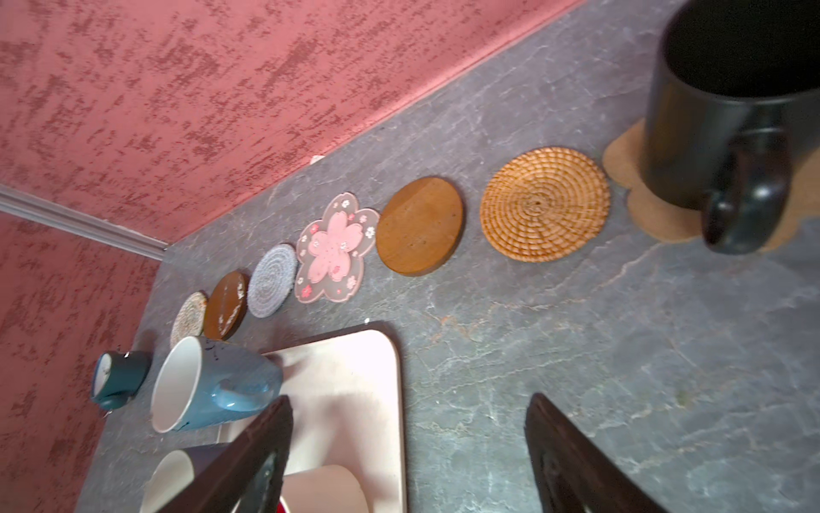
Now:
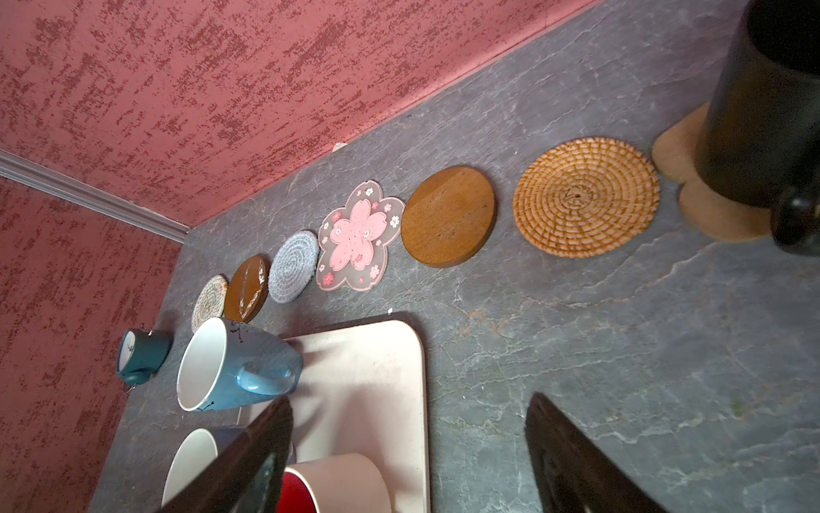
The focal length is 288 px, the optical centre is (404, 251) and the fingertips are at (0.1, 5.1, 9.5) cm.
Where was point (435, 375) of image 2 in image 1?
[410, 382]
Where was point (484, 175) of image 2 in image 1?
[452, 185]
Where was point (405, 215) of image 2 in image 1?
[380, 226]
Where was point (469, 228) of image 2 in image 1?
[439, 237]
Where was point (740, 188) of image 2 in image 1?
[676, 192]
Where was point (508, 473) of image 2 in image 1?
[479, 474]
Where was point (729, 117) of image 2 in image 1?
[660, 130]
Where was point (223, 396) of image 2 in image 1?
[198, 415]
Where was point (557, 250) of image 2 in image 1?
[521, 255]
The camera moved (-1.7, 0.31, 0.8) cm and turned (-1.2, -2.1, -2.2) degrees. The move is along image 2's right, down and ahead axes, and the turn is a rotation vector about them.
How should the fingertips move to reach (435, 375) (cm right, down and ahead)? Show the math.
In image 1: (410, 382)
Lens distortion: small
Without the rotation = (410, 382) rotated by (1.2, 2.1, 2.2) degrees = (416, 375)
Shift in x = 416 - 435 = -19 px
Pixels from centre = 416 - 404 = 12 px
Depth = (focal length * move right - pixels from centre * move ahead) / shift = (288 * (-1.7) - 12 * 0.8) / (-19) = (-489.6 - 9.6) / (-19) = -499.2 / (-19) = 26.3 cm
Right of the camera: about 2.8 cm
Down from the camera: about 10.6 cm
Offset = (right, down, depth) - fingertips = (2.8, 10.6, 26.3) - (0.1, 5.1, 9.5) = (2.7, 5.5, 16.8) cm
Would closing now pinch that exact spot? no
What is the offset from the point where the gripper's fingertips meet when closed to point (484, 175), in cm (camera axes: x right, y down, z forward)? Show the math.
In image 1: (452, 185)
Lens distortion: small
Without the rotation = (452, 185) rotated by (1.2, 2.1, 2.2) degrees = (466, 180)
Shift in x = 466 - 484 = -18 px
Pixels from centre = 466 - 404 = 62 px
Depth = (focal length * move right - pixels from centre * move ahead) / shift = (288 * (-1.7) - 62 * 0.8) / (-18) = (-489.6 - 49.6) / (-18) = -539.2 / (-18) = 30.0 cm
Right of the camera: about 8.2 cm
Down from the camera: about -7.4 cm
Offset = (right, down, depth) - fingertips = (8.2, -7.4, 30.0) - (0.1, 5.1, 9.5) = (8.1, -12.5, 20.5) cm
Would closing now pinch that exact spot? no
